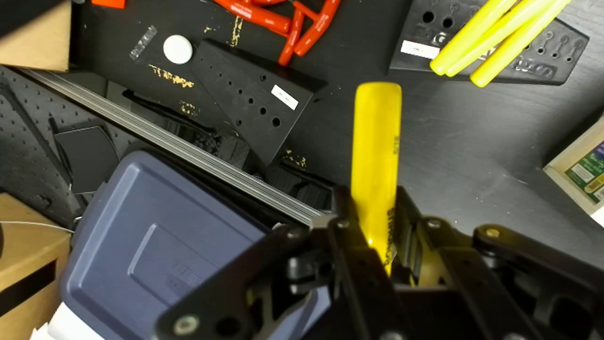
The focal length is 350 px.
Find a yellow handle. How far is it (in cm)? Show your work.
Location: (378, 99)
Edge pixels: (351, 176), (396, 178)
Size in pixels = √((396 - 351)² + (178 - 176)²) = 45 px
Physical size ≈ 1.9 cm
Depth = focal length · physical size / size in pixels = 350 · 1.9 / 45 = 14.8 cm
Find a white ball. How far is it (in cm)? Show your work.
Location: (177, 45)
Edge pixels: (168, 59), (187, 39)
Size in pixels = √((187 - 168)² + (59 - 39)²) = 28 px
Physical size ≈ 4.0 cm
Depth = focal length · physical size / size in pixels = 350 · 4.0 / 28 = 50.0 cm
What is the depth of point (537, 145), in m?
0.425
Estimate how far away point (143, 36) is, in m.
0.544
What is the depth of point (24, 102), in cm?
55.6
